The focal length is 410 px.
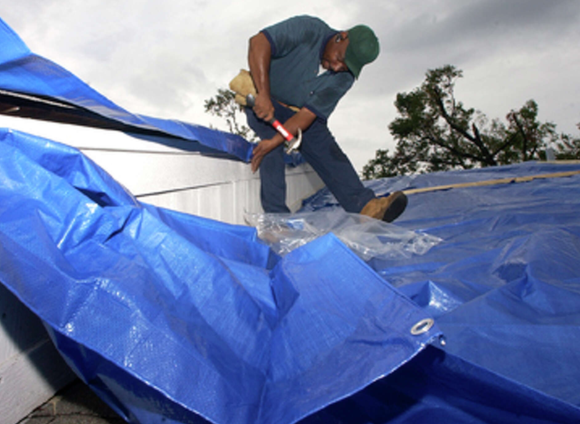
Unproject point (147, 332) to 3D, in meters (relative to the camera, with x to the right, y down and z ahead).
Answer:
(-0.23, 0.20, 0.69)

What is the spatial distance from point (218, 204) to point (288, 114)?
2.53 feet

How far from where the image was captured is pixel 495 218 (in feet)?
7.41

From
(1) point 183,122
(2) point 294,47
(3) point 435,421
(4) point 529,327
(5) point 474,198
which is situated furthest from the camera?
(5) point 474,198

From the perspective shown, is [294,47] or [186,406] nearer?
[186,406]

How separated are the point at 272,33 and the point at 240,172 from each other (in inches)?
35.8

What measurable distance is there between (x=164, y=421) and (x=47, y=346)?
20.5 inches

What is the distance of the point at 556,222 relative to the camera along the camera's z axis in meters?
2.22

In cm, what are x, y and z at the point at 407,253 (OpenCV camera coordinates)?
(50, 17, 175)

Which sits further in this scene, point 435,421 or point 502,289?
point 502,289

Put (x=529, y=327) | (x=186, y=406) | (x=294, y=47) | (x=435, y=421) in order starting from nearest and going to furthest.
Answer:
(x=186, y=406)
(x=435, y=421)
(x=529, y=327)
(x=294, y=47)

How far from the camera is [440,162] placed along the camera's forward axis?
1338 cm

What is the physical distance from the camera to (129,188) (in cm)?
149

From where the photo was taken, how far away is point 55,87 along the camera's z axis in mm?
999

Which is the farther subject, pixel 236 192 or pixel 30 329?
pixel 236 192

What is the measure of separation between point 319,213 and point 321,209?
1427 millimetres

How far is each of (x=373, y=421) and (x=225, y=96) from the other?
8.16 meters

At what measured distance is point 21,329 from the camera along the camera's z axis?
3.44 ft

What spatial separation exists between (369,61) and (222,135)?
40.2 inches

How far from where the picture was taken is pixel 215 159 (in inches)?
91.5

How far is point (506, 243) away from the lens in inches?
67.2

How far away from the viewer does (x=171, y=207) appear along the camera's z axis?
1.82m

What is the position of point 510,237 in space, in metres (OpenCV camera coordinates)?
(1.00, 0.11, 1.85)
